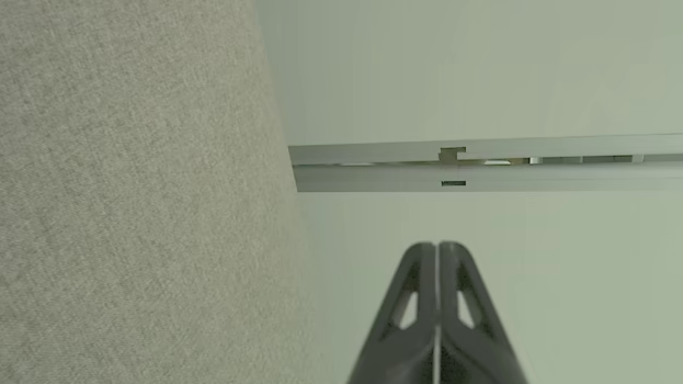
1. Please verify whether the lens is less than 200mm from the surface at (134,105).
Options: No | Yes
No
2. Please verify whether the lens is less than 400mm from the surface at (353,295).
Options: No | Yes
No
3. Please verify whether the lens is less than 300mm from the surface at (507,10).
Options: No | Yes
No
